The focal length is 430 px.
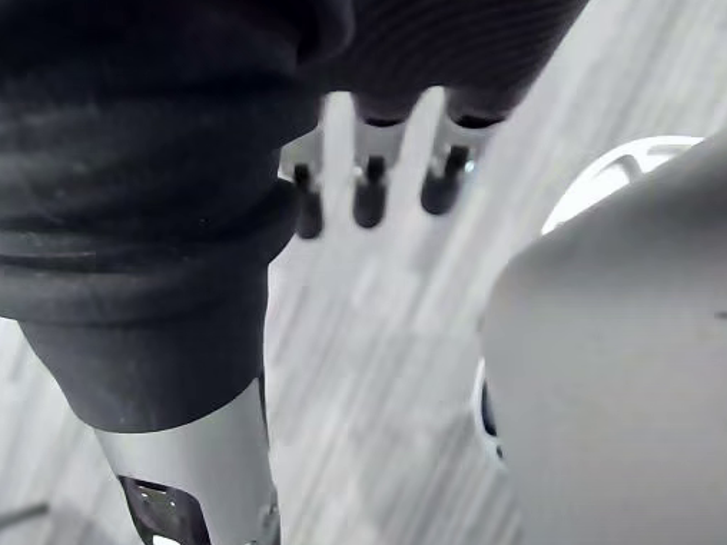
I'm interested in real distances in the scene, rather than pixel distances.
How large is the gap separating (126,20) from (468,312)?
0.554 meters

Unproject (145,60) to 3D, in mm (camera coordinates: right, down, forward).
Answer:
(-18, -18, 36)

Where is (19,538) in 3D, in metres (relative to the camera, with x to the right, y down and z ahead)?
(-0.625, 0.484, 0.745)

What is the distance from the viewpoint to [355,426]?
0.588 m

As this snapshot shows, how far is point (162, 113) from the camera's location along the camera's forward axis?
0.040m

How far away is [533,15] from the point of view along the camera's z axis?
68 mm

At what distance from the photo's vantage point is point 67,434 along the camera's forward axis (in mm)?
732

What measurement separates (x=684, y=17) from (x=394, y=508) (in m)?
0.681

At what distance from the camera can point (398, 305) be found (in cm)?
58.7

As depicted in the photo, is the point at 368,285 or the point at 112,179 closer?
the point at 112,179

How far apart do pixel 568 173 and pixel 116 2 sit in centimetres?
58.4

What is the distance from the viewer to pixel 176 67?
0.038 metres

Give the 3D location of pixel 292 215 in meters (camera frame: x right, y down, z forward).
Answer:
(-0.010, -0.008, 0.060)

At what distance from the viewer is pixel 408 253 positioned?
1.935 ft

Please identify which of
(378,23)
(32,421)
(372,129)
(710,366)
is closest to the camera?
(378,23)

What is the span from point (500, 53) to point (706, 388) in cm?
11.1

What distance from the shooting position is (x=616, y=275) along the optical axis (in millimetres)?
154

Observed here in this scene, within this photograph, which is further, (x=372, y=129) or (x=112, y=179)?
(x=372, y=129)

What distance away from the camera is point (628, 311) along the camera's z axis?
5.77 inches

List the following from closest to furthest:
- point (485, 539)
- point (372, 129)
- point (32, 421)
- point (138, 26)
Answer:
point (138, 26) < point (372, 129) < point (485, 539) < point (32, 421)

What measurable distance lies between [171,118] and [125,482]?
5.4 centimetres

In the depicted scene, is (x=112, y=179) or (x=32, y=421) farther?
(x=32, y=421)

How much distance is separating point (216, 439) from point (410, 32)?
0.068 meters
